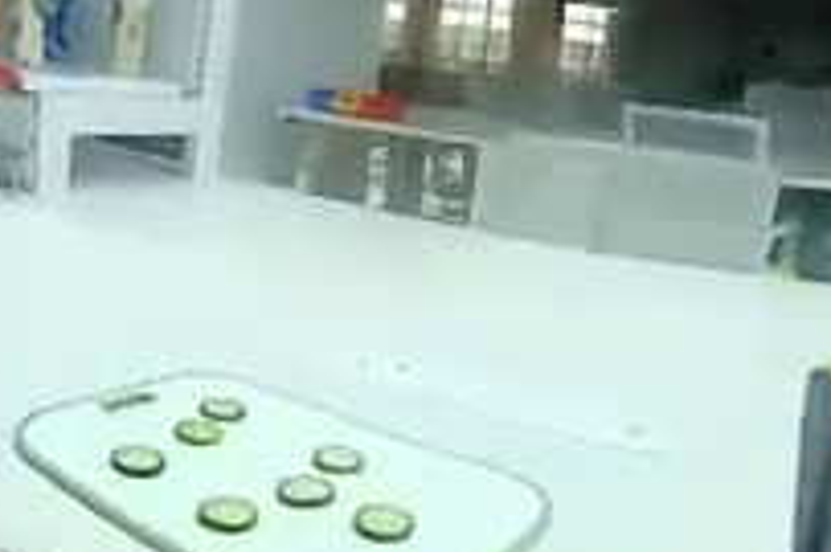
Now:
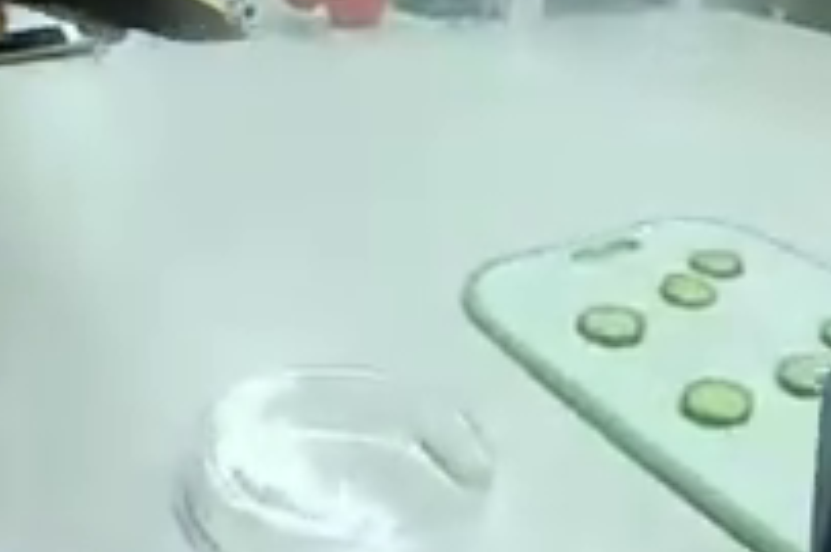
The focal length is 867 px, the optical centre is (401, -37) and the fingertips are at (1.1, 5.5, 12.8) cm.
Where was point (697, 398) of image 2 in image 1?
[212, 512]
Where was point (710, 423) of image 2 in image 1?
[223, 530]
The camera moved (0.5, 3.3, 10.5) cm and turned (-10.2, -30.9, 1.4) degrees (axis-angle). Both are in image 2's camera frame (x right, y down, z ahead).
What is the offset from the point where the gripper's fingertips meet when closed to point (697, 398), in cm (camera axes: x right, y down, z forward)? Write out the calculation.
Match in image 1: (212, 512)
Lens distortion: too large to triangulate
Depth by eye ≈ 30.6 cm
Right of the camera ≈ 12.1 cm
Down from the camera ≈ 17.8 cm
Offset = (right, down, depth) - fingertips = (12.1, 17.8, 30.6) - (1.1, 5.5, 12.8) = (11.0, 12.3, 17.8) cm
Between the fingers? no
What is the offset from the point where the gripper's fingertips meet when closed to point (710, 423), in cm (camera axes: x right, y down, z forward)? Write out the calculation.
Match in image 1: (223, 530)
Lens distortion: too large to triangulate
Depth by eye ≈ 29.3 cm
Right of the camera ≈ 12.2 cm
Down from the camera ≈ 18.3 cm
Offset = (right, down, depth) - fingertips = (12.2, 18.3, 29.3) - (1.1, 5.5, 12.8) = (11.1, 12.8, 16.5) cm
Between the fingers? no
